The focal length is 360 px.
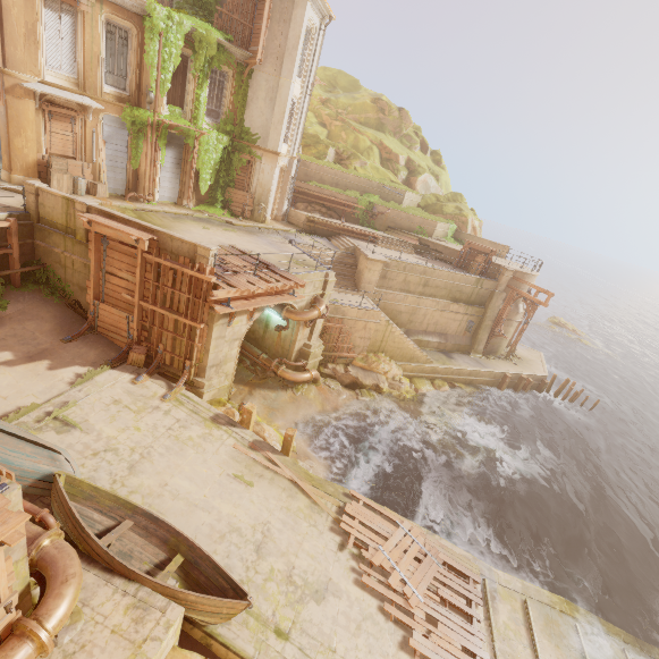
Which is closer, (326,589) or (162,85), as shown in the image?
(326,589)

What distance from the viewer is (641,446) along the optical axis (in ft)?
92.8

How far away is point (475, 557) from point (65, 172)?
24230mm

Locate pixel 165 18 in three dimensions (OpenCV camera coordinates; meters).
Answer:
(-7.83, -14.79, 17.22)

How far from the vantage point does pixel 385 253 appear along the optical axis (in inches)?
989

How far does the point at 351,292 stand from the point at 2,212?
1652 centimetres

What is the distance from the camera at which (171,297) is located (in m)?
13.5

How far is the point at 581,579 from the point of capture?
1547cm

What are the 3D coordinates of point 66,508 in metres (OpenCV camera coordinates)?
(-5.90, 4.02, 8.04)

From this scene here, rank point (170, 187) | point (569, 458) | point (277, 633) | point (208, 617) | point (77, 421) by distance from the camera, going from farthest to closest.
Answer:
1. point (569, 458)
2. point (170, 187)
3. point (77, 421)
4. point (277, 633)
5. point (208, 617)

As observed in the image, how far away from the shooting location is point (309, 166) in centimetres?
2843

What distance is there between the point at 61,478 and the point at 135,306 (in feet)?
21.9

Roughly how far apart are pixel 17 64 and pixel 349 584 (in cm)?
2341

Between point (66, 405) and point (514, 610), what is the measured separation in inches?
634

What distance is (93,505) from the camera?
8.94m

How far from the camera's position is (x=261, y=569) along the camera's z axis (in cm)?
982

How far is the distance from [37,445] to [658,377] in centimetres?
6308

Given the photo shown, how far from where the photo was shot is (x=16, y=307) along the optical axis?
13616 mm

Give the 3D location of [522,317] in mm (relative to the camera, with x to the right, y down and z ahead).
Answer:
(16011, -1038, 30394)

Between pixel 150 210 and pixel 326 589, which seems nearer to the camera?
pixel 326 589

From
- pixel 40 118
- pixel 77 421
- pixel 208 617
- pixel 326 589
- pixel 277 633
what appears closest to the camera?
pixel 208 617

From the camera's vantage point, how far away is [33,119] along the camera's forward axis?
1598cm

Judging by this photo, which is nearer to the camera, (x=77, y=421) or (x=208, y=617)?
(x=208, y=617)
